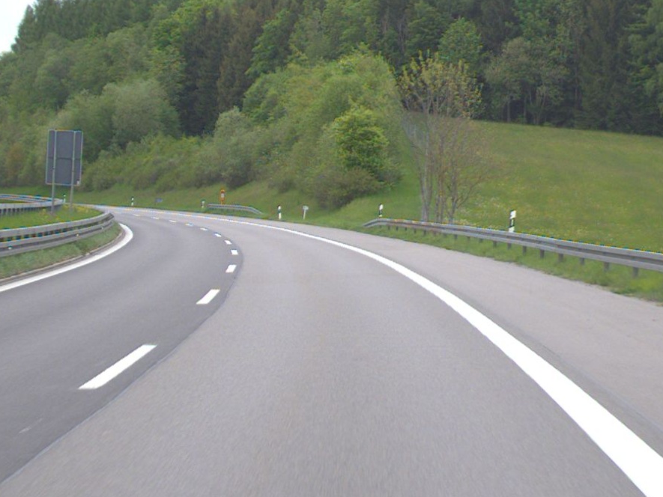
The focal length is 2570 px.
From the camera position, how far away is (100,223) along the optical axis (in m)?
76.5

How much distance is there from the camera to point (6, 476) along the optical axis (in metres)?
13.9

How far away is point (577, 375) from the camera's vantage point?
71.7ft

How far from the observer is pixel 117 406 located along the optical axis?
18461 millimetres

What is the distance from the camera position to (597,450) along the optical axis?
15.4 metres
